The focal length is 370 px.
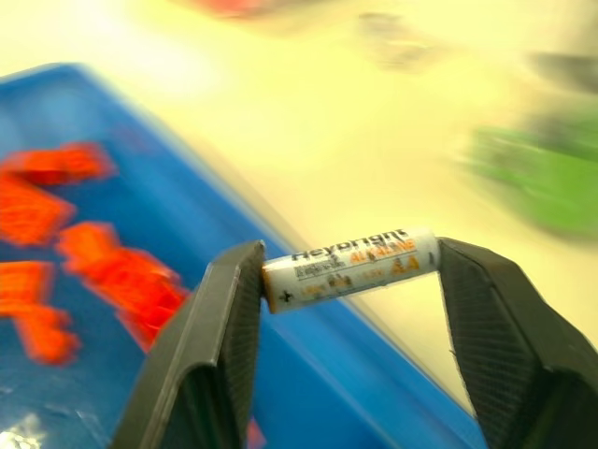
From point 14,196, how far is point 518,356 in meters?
0.259

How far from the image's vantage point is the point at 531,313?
64 mm

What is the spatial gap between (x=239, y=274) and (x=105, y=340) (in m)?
0.136

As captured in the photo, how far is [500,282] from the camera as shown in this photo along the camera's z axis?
71 millimetres

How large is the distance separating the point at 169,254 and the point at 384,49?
329 millimetres

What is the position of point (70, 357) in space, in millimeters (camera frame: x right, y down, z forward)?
(-105, 63, 170)

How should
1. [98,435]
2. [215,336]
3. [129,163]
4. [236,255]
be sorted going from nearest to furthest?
[215,336]
[236,255]
[98,435]
[129,163]

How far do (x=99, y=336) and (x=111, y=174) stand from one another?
0.109m

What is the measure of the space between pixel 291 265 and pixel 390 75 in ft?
1.084

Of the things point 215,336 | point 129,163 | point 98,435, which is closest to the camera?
point 215,336

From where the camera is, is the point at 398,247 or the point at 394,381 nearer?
the point at 398,247

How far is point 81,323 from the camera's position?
181mm

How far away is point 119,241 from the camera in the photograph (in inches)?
8.27

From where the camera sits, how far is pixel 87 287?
19.2 centimetres

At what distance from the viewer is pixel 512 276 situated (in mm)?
72

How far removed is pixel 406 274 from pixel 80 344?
0.522 ft

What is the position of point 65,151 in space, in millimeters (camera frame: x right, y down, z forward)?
(-153, -49, 244)

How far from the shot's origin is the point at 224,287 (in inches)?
2.83

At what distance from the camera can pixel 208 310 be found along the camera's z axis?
6.7cm

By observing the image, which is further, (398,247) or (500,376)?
(398,247)

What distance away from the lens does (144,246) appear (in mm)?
210

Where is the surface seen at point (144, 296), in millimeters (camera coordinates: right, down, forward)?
(-76, 36, 185)
